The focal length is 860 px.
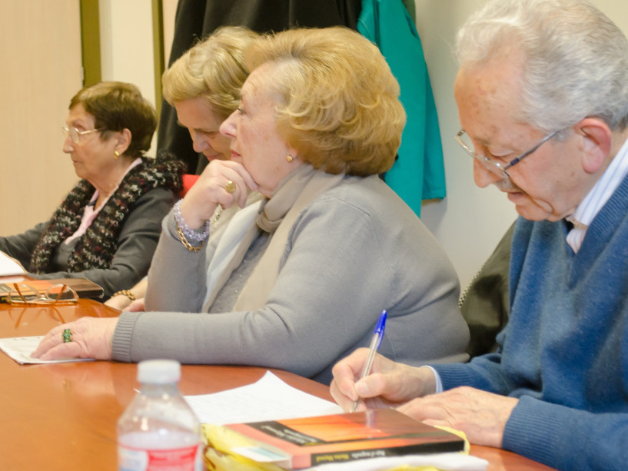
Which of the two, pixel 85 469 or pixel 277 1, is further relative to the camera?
pixel 277 1

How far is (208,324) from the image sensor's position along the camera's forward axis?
1.50m

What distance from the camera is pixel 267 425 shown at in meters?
1.02

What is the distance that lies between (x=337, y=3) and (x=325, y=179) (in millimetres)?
1154

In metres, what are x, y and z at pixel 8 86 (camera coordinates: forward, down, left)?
(4.57, -0.79, 1.63)

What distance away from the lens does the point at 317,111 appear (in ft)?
5.96

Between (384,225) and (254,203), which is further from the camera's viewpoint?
(254,203)

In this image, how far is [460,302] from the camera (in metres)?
2.16

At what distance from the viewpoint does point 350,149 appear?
1.82 meters

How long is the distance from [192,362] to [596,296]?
2.24ft

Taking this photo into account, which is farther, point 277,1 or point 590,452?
point 277,1

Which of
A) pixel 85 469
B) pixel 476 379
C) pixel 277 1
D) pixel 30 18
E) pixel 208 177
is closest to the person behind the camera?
pixel 85 469

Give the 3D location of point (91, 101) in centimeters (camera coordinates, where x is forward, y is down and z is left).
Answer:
(307, -48, 79)

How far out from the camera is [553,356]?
1.31 metres

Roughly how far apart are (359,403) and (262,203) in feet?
2.83

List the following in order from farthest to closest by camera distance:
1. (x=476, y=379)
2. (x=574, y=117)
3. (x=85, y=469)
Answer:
(x=476, y=379), (x=574, y=117), (x=85, y=469)

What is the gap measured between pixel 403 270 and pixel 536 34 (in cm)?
57

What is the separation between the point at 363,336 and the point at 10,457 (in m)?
0.74

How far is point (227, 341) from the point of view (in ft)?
4.86

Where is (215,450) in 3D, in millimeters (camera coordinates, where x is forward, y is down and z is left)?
(972, 243, 111)

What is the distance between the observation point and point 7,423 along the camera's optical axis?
46.7 inches

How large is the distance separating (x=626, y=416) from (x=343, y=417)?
1.22 feet

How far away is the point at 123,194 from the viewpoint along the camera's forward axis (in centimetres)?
285
